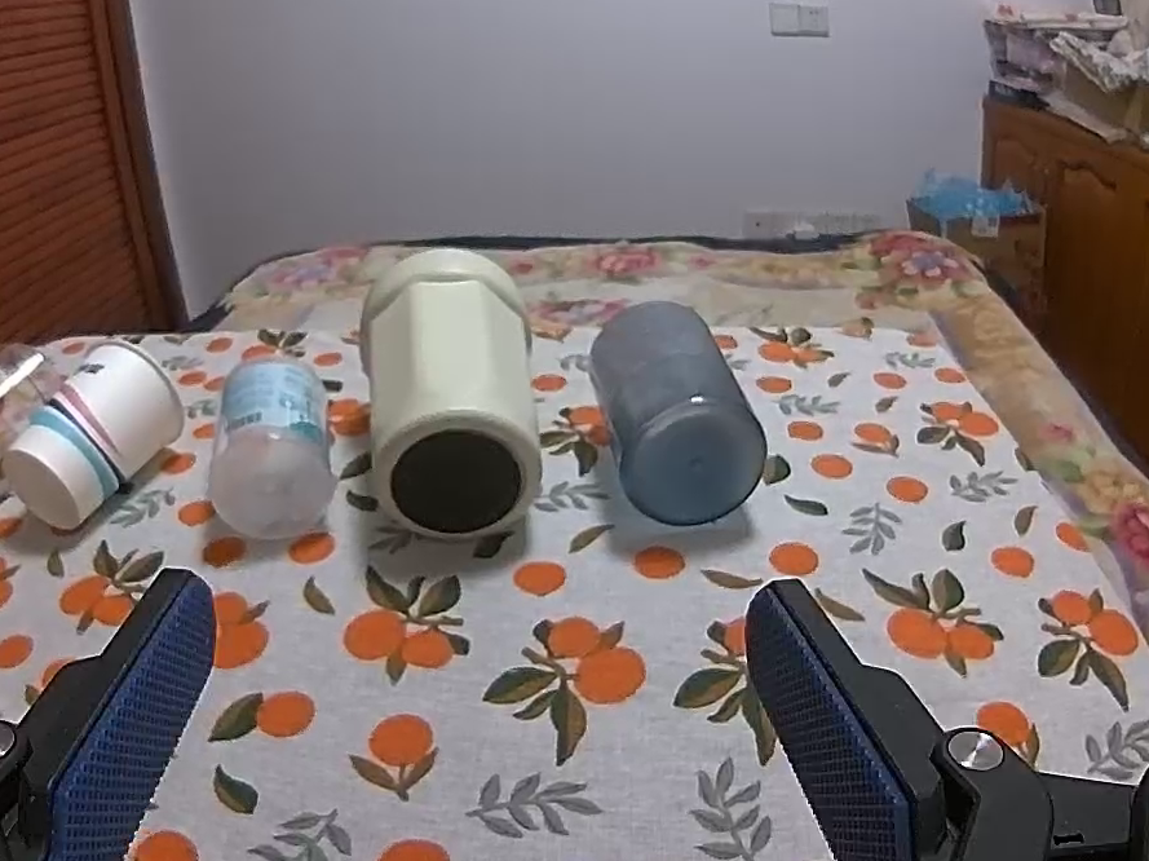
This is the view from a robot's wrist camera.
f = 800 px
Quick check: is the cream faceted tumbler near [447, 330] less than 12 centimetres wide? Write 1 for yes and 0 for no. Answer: 1
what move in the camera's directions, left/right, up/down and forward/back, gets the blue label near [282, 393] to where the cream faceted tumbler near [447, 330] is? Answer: right: 7.5 centimetres, up: 2.8 centimetres, back: 0.6 centimetres
